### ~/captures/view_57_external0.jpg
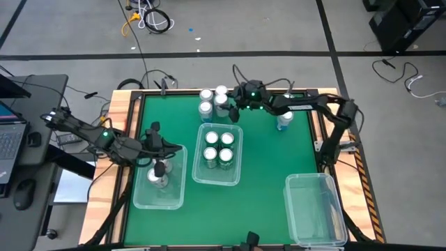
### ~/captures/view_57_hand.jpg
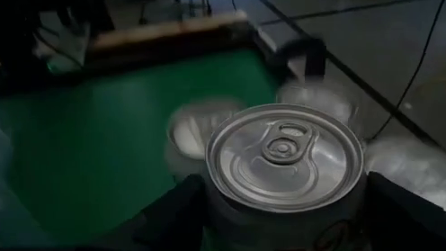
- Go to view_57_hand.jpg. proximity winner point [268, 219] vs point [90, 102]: Point [268, 219].
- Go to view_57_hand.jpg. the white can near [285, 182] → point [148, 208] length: 4 cm.
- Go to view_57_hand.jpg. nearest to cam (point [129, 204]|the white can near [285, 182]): The white can near [285, 182].
